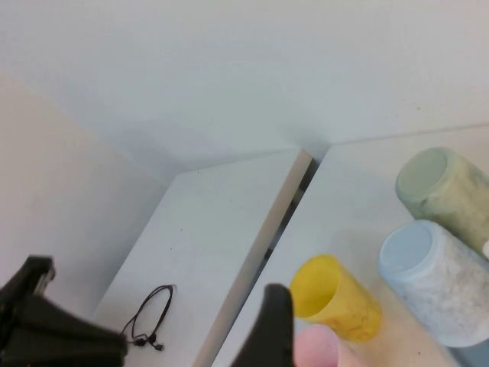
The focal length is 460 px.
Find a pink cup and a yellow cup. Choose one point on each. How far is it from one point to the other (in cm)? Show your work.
Pink cup: at (318, 347), depth ≈ 46.5 cm
Yellow cup: at (340, 313), depth ≈ 48.3 cm
Offset across the image ≈ 3.9 cm
Depth offset = 48.3 − 46.5 = 1.8 cm
Total distance = √(offset across the image² + depth offset²) = √(3.9² + 1.8²) = 4.3 cm
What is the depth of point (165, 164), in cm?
143.3
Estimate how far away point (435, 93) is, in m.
0.583
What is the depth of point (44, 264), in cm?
37.6
